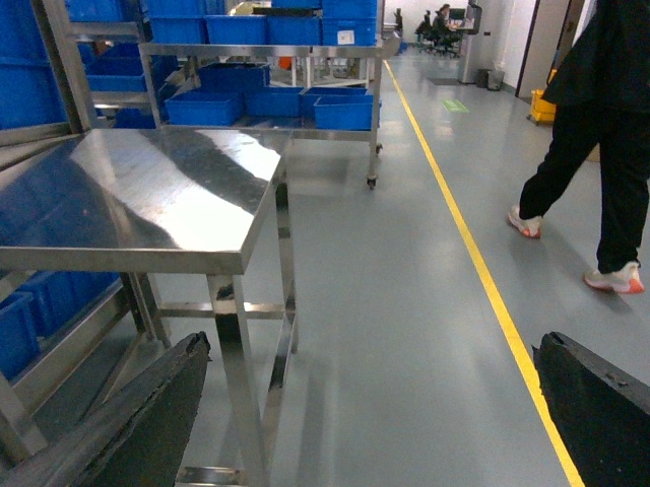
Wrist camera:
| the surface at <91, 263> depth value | 55.0 centimeters. |
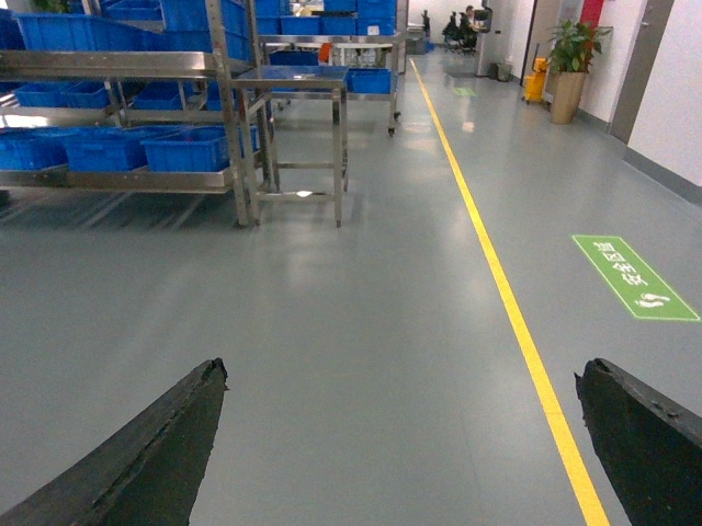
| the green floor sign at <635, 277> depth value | 204.8 centimeters. |
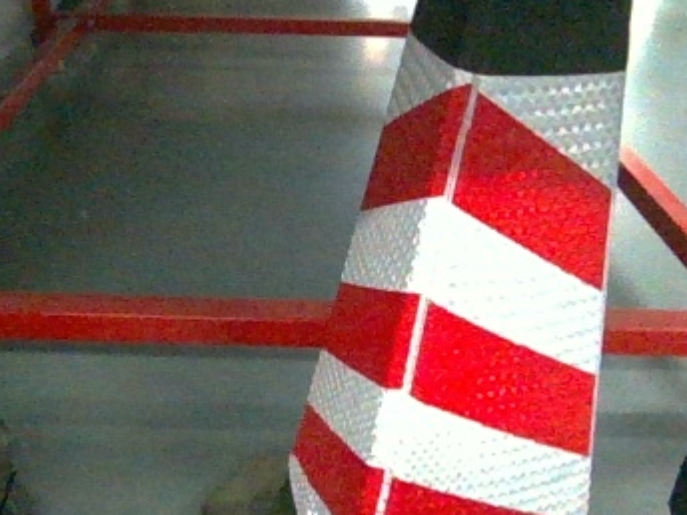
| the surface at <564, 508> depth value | 58.9 centimeters. |
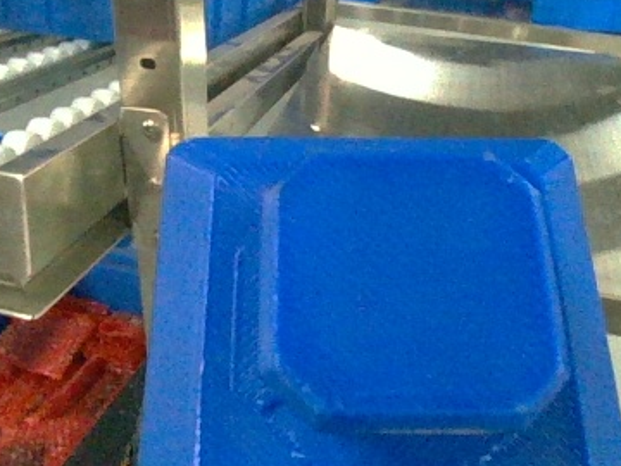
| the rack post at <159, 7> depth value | 45.8 centimeters. |
